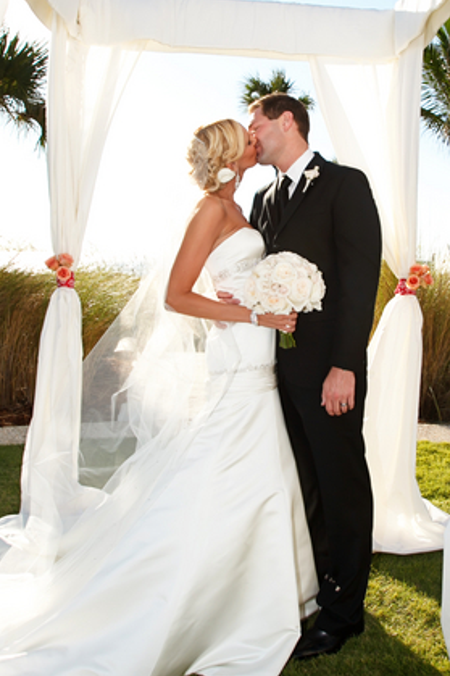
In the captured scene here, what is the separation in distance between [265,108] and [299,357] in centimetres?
113

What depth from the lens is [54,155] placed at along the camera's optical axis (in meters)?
4.62

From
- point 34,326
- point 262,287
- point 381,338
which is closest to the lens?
point 262,287

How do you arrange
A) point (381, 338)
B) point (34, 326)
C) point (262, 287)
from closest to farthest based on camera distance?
point (262, 287) < point (381, 338) < point (34, 326)

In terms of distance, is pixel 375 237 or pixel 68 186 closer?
pixel 375 237

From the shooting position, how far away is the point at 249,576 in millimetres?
3015

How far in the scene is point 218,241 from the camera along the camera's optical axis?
315 cm

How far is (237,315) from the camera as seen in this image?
120 inches

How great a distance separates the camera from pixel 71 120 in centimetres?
469

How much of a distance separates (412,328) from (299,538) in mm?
1626

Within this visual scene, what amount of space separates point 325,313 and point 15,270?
5860 millimetres

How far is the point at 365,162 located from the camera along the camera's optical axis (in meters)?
4.74

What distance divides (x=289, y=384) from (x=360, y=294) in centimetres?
49

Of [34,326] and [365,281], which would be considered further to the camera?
[34,326]

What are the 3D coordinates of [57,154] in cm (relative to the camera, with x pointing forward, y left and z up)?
(462, 103, 115)

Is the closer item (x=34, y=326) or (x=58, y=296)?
(x=58, y=296)

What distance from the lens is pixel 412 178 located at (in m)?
4.49

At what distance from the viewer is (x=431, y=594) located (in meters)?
3.59

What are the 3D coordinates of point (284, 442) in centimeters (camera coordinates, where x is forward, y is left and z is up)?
(317, -26, -42)

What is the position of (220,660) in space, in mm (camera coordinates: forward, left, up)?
(2922, 5, -1165)

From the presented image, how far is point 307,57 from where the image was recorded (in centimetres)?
471

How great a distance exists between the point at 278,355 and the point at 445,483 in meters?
2.69

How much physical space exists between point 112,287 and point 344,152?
4.78 meters
